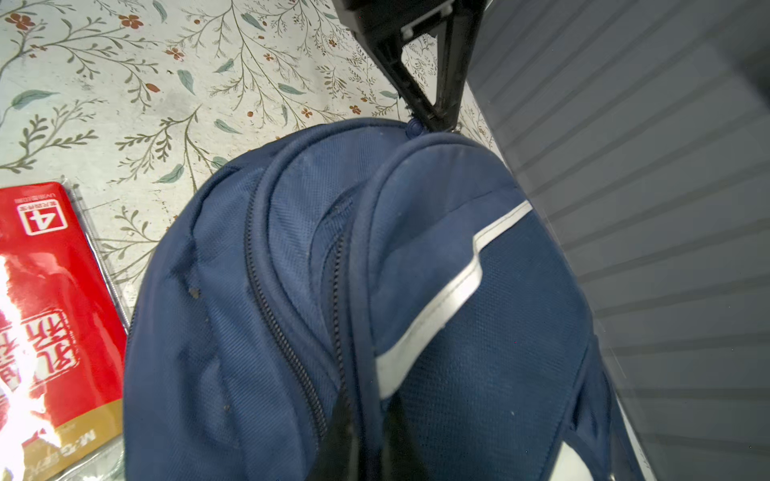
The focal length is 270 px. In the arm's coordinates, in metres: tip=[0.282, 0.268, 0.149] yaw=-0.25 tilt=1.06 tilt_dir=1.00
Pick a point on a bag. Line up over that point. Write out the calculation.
Bag: pixel (258, 292)
Going straight down, the gripper lands at: (276, 393)
Error right in the picture ≈ -0.039 m
Error up in the picture ≈ 0.032 m
Picture right, in the arm's axes = (cos(yaw), sin(yaw)) = (cos(-0.25), sin(-0.25)) = (0.969, -0.247)
Picture up, in the arm's axes = (-sin(yaw), cos(yaw)) = (0.247, 0.969)
Move = error right · picture right + error up · picture up = -0.039 · (0.969, -0.247) + 0.032 · (0.247, 0.969) = (-0.030, 0.041) m
Target = tip + move = (0.282, 0.268) + (-0.030, 0.041) = (0.252, 0.309) m
Length of the move = √((-0.030)² + 0.041²) = 0.051 m
Already lined up (within 0.02 m)? 0.051 ≥ 0.02, so no
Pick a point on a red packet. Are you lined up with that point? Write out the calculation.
Red packet: pixel (50, 300)
Going straight down, the gripper lands at: (276, 393)
Error right in the picture ≈ -0.141 m
Error up in the picture ≈ 0.046 m
Picture right, in the arm's axes = (cos(yaw), sin(yaw)) = (cos(-0.25), sin(-0.25)) = (0.969, -0.247)
Picture up, in the arm's axes = (-sin(yaw), cos(yaw)) = (0.247, 0.969)
Move = error right · picture right + error up · picture up = -0.141 · (0.969, -0.247) + 0.046 · (0.247, 0.969) = (-0.125, 0.079) m
Target = tip + move = (0.282, 0.268) + (-0.125, 0.079) = (0.157, 0.347) m
Length of the move = √((-0.125)² + 0.079²) = 0.148 m
Lined up (within 0.02 m)? 0.148 ≥ 0.02, so no
